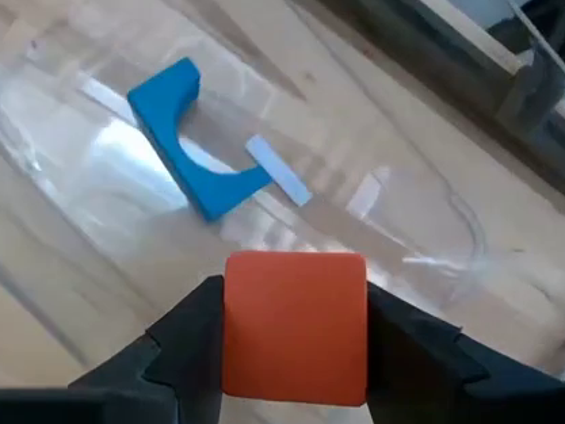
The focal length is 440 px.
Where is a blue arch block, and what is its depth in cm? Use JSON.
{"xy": [161, 99], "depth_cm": 17.4}
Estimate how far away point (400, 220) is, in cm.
21.7
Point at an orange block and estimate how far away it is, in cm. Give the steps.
Location: (293, 293)
Opposite edges: (294, 400), (297, 254)
Apparent span = sqrt((297 - 294)**2 + (400 - 254)**2) = 146 px
Real span ~ 3.0 cm
Depth = focal length * real span / apparent span = 440 * 3.0 / 146 = 9.0 cm
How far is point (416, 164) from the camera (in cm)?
22.1
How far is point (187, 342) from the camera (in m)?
0.073
